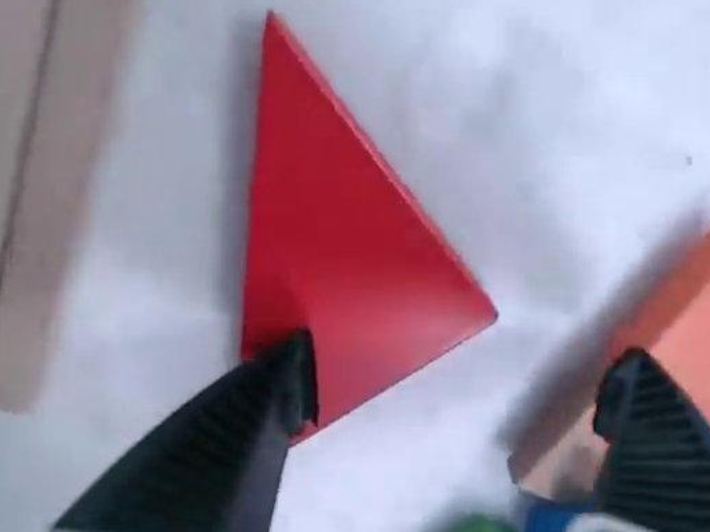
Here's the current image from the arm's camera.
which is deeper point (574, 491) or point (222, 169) Point (574, 491)
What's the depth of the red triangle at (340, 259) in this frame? About 118 millimeters
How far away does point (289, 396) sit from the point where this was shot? About 111 millimeters
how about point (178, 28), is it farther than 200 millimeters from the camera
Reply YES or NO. NO
